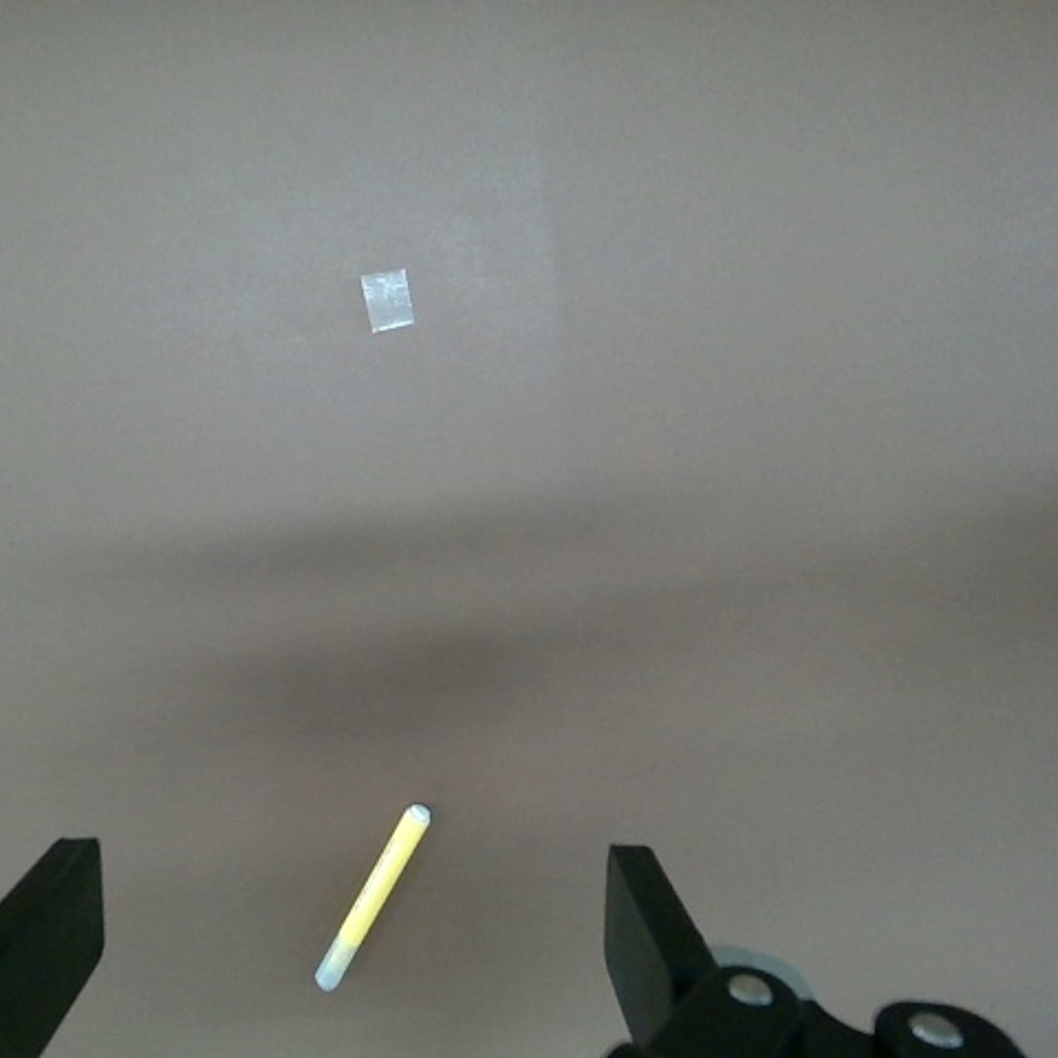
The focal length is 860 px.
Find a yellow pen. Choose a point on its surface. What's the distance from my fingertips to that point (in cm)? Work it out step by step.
Where the fingertips would meet: at (356, 861), depth ≈ 16.4 cm
Yellow pen: at (415, 821), depth ≈ 51.2 cm
Forward = object depth - fingertip depth = 51.2 - 16.4 = 34.8 cm
Right of the fingertips ≈ 1.3 cm
Down from the fingertips ≈ 10.7 cm
Distance = √(forward² + right² + down²) = √(34.8² + 1.3² + 10.7²) = 36.4 cm
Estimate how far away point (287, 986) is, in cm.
54.1
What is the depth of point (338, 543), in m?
0.488
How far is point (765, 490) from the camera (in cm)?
48.7
